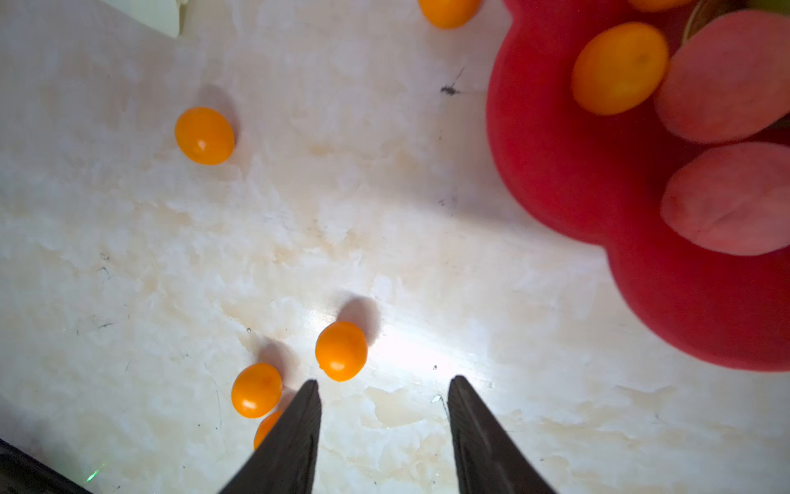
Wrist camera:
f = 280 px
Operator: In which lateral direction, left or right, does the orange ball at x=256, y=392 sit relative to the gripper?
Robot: left
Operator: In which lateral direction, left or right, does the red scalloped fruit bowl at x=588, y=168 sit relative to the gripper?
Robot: right
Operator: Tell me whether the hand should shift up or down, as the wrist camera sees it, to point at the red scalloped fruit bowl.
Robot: up
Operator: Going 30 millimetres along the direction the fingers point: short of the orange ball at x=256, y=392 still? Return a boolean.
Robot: true
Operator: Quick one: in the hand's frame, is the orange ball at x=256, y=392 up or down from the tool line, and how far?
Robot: down: 82 millimetres
